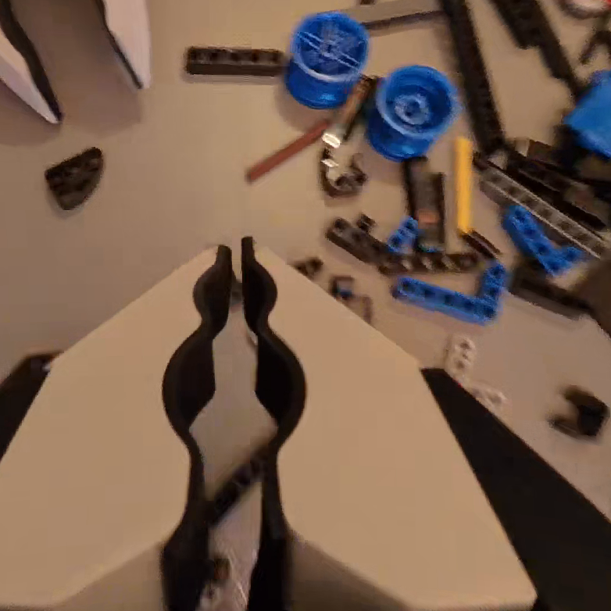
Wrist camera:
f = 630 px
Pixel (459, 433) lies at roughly 9cm from the camera.
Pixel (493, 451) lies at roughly 8cm from the camera.
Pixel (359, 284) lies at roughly 24cm from the camera.
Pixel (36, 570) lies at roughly 6cm from the camera.
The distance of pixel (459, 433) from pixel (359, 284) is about 16cm.
